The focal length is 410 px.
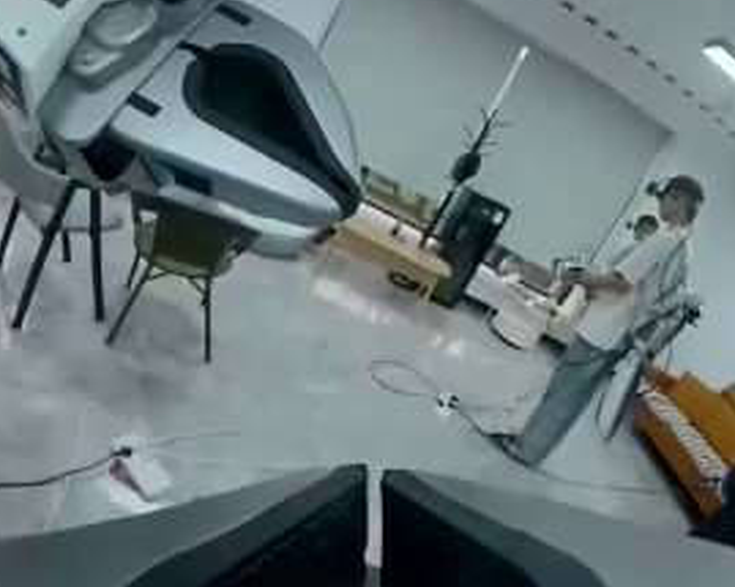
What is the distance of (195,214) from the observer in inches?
52.32

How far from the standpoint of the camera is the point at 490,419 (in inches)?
89.64

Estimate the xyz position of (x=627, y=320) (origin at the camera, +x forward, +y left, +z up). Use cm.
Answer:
(172.7, -120.0, -14.0)

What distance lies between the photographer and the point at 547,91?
3279 millimetres

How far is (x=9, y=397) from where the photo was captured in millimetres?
1045

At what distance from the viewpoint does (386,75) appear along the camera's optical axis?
3392 millimetres

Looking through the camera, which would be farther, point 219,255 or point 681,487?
point 681,487

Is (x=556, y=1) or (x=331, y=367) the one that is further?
(x=556, y=1)

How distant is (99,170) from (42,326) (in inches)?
63.22

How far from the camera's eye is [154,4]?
139 mm

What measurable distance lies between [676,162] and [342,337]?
350.5cm

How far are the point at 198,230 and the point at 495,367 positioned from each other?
2.32 metres

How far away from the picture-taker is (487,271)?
3986 millimetres

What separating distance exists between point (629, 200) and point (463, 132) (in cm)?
178.7

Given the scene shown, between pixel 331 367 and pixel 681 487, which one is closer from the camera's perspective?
pixel 331 367

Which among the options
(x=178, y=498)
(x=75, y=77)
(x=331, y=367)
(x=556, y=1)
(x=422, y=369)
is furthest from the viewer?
(x=556, y=1)

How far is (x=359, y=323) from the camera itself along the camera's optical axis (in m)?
2.58

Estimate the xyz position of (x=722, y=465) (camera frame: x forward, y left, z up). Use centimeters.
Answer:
(240.4, -262.5, -133.1)

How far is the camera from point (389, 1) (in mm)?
3146

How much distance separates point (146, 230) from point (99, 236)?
0.18m

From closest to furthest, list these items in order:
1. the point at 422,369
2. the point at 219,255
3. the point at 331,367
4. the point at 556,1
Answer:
the point at 219,255 < the point at 331,367 < the point at 422,369 < the point at 556,1

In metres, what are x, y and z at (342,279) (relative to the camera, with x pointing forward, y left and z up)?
(3.055, 0.183, 0.100)

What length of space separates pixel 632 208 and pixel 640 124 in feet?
2.70
